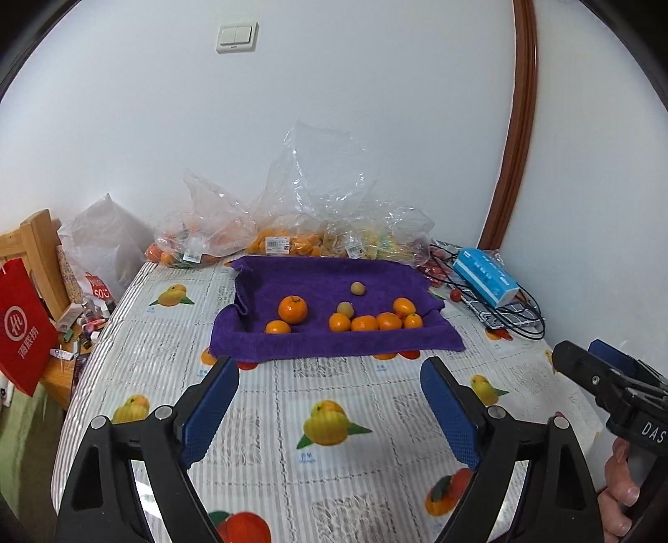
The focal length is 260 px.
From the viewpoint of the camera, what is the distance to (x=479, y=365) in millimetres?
365

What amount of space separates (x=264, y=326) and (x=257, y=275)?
126 mm

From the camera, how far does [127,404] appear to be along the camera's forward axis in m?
0.22

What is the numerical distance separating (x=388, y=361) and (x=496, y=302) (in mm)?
310

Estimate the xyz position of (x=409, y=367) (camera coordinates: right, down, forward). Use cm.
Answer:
(11.8, 11.4, 35.5)

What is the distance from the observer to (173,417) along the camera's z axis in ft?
0.21

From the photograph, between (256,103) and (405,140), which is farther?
(405,140)

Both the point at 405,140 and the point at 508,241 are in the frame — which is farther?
the point at 508,241

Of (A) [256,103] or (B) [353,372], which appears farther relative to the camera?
(A) [256,103]

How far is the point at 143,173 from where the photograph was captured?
47.9 cm

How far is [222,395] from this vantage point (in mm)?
91

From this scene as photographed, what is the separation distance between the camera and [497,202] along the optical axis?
0.65m

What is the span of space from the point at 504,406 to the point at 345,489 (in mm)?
265

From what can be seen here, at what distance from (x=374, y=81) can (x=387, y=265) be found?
44.9cm

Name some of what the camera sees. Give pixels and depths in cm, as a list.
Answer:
- purple towel (334, 346): 34.6 cm
- oranges (365, 323): 36.7 cm

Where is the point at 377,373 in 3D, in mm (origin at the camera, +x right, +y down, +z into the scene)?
(66, 115, 341)

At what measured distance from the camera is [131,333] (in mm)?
315

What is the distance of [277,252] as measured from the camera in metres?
0.54
